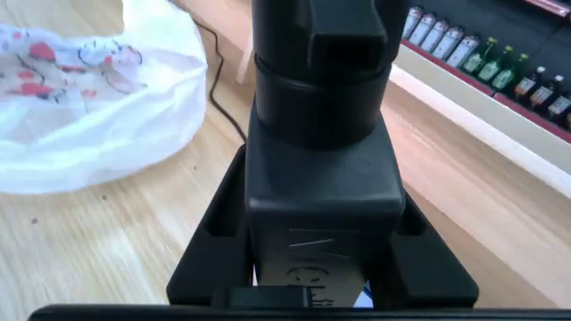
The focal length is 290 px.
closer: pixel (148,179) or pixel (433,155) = pixel (148,179)
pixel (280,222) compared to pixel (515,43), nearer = pixel (280,222)
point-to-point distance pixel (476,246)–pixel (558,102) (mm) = 1672
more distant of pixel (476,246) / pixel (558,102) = pixel (558,102)
